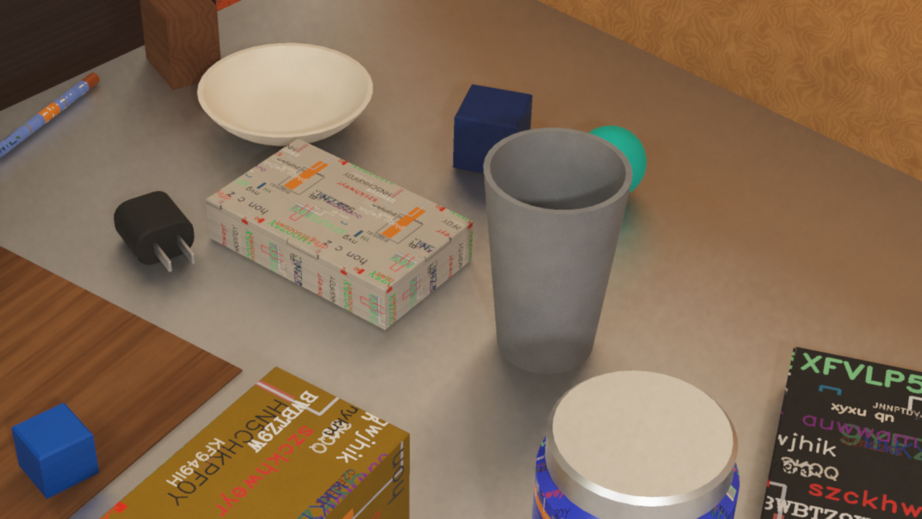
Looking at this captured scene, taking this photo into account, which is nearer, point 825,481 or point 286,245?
point 825,481

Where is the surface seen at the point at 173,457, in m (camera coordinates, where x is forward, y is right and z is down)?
(0.636, -0.111, 0.077)

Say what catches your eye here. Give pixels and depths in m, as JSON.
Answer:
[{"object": "block", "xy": [55, 450], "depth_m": 0.704}, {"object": "charger", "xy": [155, 228], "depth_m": 0.834}]

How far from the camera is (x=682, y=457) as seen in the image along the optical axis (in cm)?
57.2

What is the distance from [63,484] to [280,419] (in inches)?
4.90

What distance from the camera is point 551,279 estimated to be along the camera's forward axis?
0.745 meters

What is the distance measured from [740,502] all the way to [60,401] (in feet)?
1.035

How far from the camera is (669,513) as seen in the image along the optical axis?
559 mm

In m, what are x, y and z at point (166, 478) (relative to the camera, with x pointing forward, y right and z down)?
(0.627, -0.113, 0.084)

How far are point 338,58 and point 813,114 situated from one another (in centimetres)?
28.0

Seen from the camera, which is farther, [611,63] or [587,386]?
[611,63]

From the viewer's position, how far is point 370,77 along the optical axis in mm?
953

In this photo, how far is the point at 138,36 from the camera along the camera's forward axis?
4.337 feet

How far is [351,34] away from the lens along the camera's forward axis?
1.032 metres

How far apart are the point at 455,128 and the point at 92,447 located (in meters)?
0.289

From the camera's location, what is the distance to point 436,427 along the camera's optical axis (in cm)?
75.8

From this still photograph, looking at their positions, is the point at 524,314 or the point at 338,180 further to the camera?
the point at 338,180

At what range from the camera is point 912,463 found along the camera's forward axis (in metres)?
0.715
